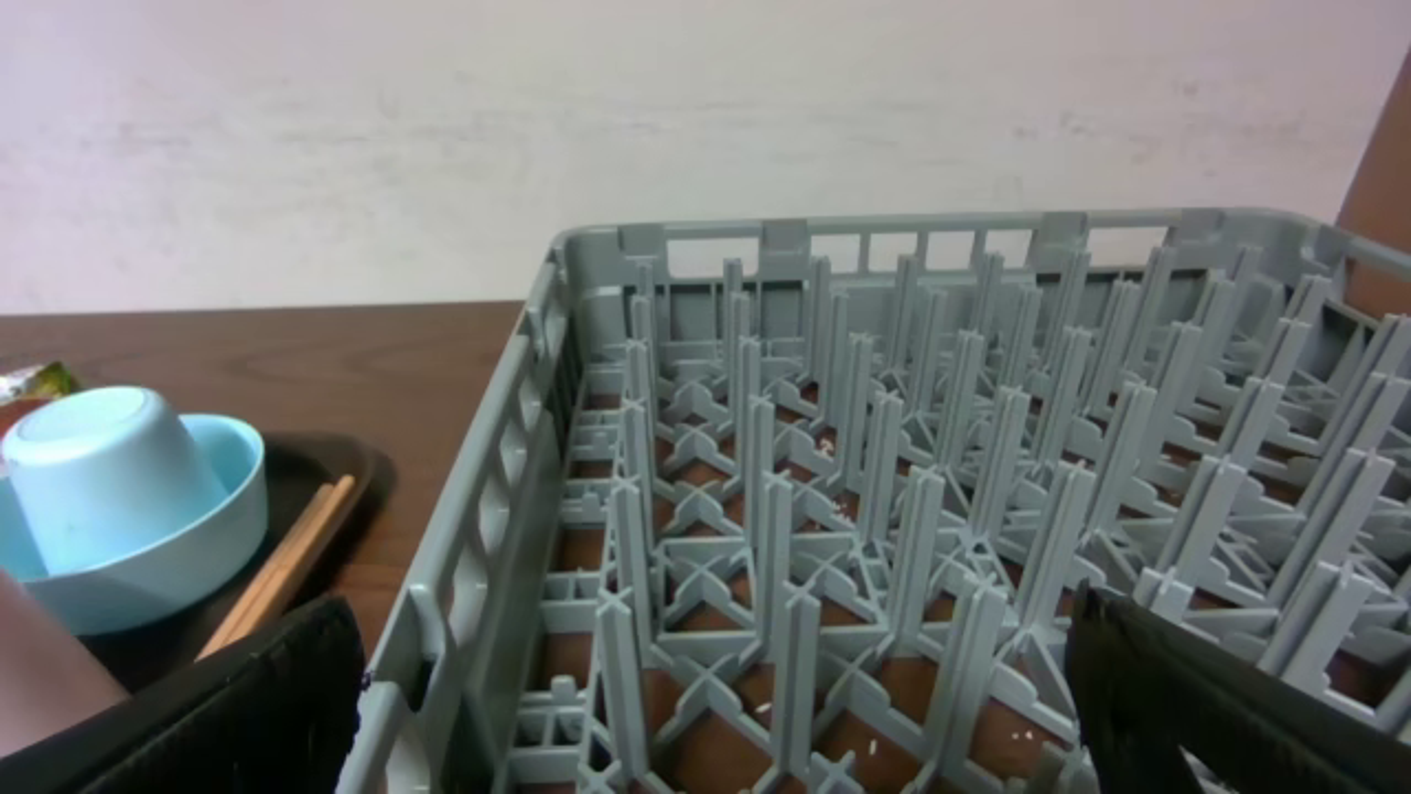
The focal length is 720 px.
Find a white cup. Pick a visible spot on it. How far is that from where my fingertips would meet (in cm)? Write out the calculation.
Where the fingertips would meet: pixel (697, 657), depth ≈ 9.5 cm
White cup: pixel (115, 484), depth ≈ 28.5 cm
Ahead = object depth - fingertip depth = 28.5 - 9.5 = 19.0 cm
Right of the fingertips ≈ -23.4 cm
Down from the fingertips ≈ 0.1 cm
Straight-line distance = √(ahead² + right² + down²) = √(19.0² + (-23.4)² + 0.1²) = 30.1 cm
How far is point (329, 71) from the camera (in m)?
0.517
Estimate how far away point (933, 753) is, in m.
0.245
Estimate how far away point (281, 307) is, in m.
0.612
